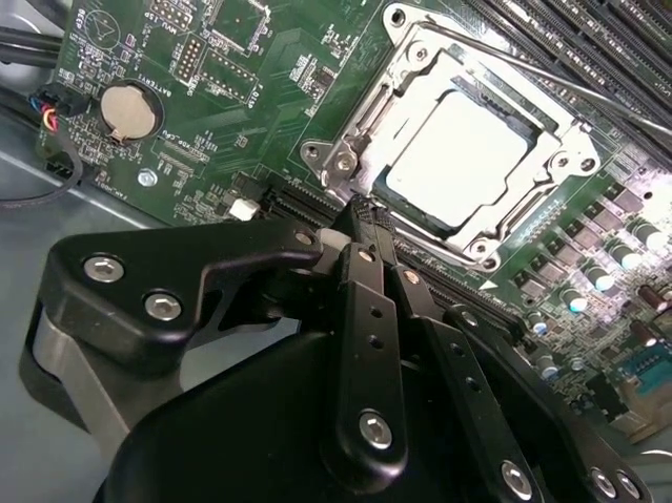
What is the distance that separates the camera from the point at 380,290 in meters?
0.108

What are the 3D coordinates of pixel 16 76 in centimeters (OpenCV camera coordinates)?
(-13.0, -7.2, 16.7)

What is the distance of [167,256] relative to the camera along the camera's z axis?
0.081 metres

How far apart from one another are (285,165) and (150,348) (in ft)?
0.375

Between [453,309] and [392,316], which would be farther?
[453,309]

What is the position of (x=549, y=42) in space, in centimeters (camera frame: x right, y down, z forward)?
(7.3, -7.2, 14.1)

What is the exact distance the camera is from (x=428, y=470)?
68 millimetres

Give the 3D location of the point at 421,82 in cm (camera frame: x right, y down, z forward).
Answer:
(3.0, -5.9, 14.4)

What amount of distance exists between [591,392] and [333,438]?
0.219m

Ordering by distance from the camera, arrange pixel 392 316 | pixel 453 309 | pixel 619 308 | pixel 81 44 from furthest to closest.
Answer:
1. pixel 619 308
2. pixel 81 44
3. pixel 453 309
4. pixel 392 316

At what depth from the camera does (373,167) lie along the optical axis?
16.0cm

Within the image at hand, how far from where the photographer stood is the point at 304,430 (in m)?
0.066

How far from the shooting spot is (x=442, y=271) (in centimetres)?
19.2

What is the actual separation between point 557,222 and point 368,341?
0.134 m

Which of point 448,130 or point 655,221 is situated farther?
point 655,221

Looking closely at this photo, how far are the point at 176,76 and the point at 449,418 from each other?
0.475 ft

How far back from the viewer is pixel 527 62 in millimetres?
145

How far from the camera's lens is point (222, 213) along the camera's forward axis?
0.179 metres

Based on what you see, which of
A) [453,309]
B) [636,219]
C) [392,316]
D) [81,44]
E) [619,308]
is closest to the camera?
[392,316]

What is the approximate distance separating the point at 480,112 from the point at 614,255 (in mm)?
94

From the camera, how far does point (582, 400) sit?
231 millimetres

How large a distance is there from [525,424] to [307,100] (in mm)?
125
